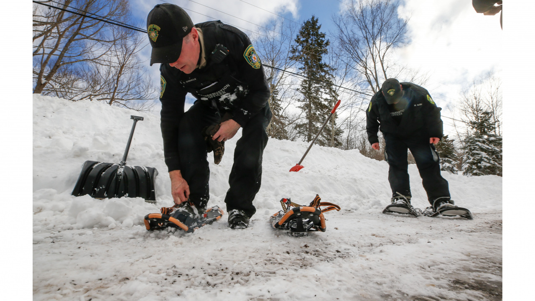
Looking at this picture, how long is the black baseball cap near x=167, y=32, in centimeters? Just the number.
25.2
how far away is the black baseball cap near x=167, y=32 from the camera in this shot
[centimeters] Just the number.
118.7
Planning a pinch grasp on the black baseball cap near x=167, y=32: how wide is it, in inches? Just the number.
6.8
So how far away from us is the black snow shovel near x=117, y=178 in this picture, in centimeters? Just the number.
186.4
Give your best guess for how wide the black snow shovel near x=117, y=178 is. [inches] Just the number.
21.3
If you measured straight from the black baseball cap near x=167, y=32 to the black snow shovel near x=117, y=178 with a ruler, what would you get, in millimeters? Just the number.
1120
